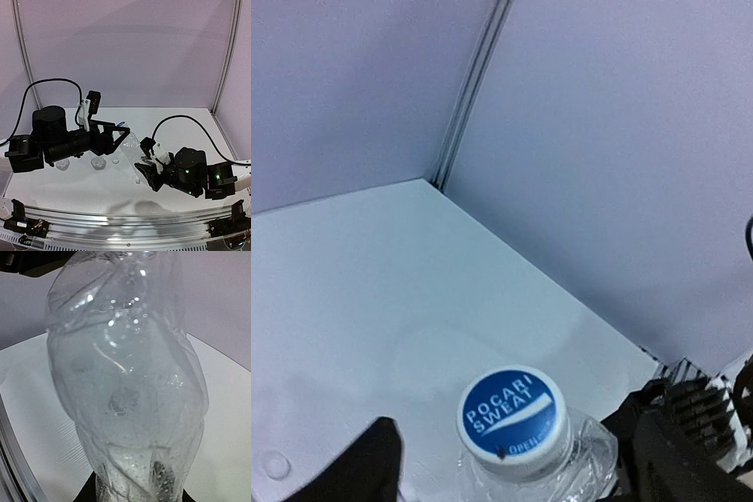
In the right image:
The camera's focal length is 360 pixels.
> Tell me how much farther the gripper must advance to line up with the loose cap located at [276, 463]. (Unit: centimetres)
9.0 cm
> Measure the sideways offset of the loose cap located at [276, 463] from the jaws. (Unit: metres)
0.247 m to the left
